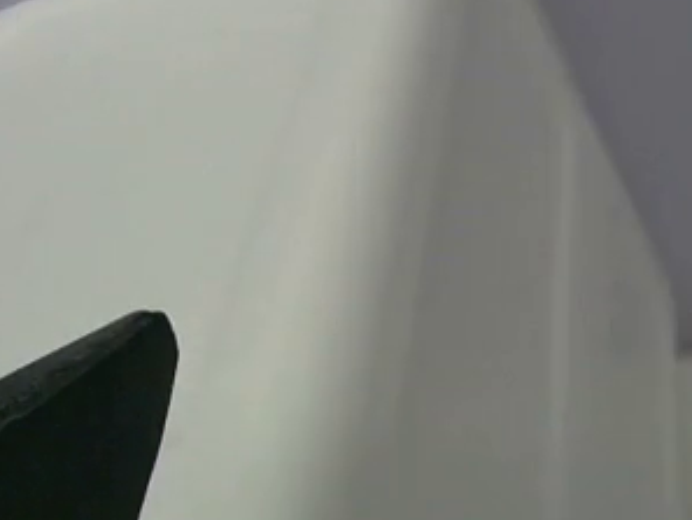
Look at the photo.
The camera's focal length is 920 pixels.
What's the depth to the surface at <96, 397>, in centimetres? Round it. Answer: From the viewpoint of this photo, the surface at <96, 397> is 13 cm away.
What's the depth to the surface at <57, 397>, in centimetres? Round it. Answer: From the viewpoint of this photo, the surface at <57, 397> is 12 cm away.
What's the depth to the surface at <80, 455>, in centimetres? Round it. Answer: From the viewpoint of this photo, the surface at <80, 455> is 12 cm away.
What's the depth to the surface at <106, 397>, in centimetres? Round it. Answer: From the viewpoint of this photo, the surface at <106, 397> is 13 cm away.
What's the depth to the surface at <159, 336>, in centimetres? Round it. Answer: From the viewpoint of this photo, the surface at <159, 336> is 15 cm away.
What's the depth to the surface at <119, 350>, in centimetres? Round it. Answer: From the viewpoint of this photo, the surface at <119, 350> is 13 cm away.
